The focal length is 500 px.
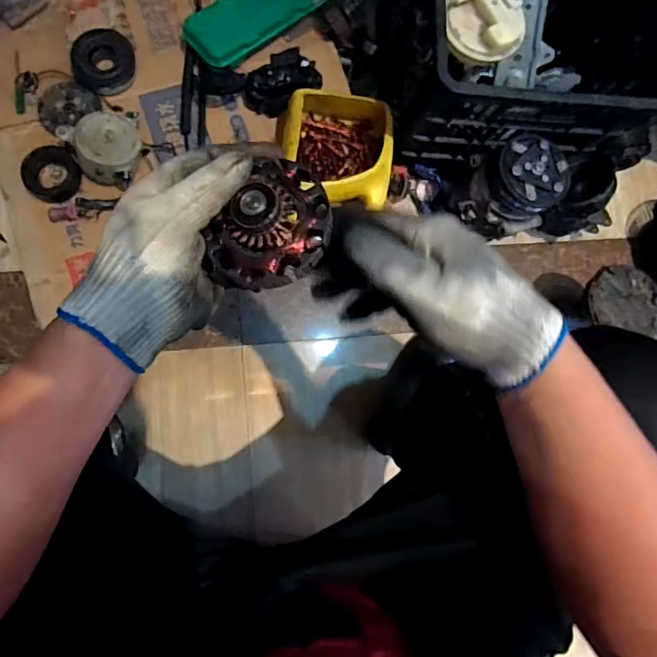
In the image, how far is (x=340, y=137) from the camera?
86.4cm

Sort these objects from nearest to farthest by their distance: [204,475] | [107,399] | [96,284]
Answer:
[96,284] → [107,399] → [204,475]

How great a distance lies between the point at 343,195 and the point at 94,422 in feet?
2.105

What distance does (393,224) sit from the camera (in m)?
0.297

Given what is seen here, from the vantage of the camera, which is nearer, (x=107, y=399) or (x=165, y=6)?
(x=107, y=399)

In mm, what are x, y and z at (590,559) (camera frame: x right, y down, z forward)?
(151, 134, 310)

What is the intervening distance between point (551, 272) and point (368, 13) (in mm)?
624

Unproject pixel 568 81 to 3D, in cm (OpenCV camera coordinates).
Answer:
(37.9, -39.6, 81.3)

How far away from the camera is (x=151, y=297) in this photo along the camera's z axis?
0.849 feet

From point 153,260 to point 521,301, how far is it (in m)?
0.201

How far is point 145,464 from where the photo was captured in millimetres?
765

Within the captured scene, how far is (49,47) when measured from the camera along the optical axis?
32.58 inches

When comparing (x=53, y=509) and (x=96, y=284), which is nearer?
(x=96, y=284)

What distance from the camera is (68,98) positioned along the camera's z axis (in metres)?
0.812

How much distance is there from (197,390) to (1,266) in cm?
38.9

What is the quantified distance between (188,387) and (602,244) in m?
0.813

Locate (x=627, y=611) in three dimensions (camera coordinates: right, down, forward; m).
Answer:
(0.165, 0.158, 0.300)

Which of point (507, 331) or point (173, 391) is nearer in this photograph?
point (507, 331)

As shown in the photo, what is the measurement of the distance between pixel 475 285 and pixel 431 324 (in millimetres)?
32

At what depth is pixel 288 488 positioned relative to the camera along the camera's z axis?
80.0 centimetres

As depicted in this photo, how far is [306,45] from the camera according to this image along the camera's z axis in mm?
886

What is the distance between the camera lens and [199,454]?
31.11 inches

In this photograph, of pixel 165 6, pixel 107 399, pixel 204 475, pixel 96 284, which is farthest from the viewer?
pixel 165 6
